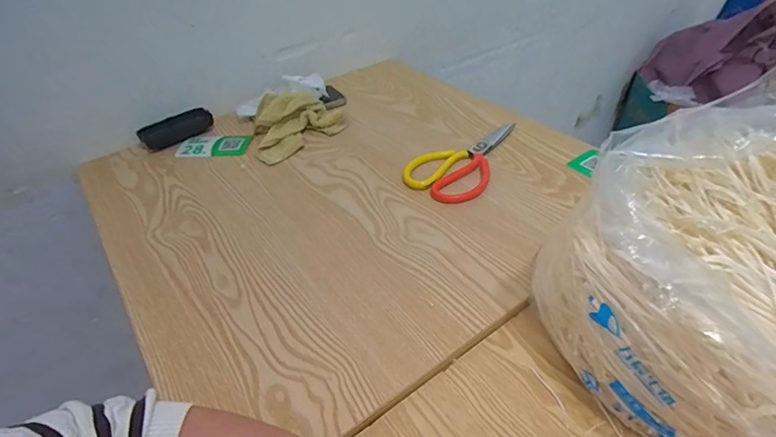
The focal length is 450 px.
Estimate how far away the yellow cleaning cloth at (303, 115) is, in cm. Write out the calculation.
Opposite edges: (253, 125), (345, 125)
Real size ≈ 14.6 cm
Size in pixels = 345 - 253 = 92 px
Depth = focal length · real size / size in pixels = 450 · 14.6 / 92 = 71.4 cm
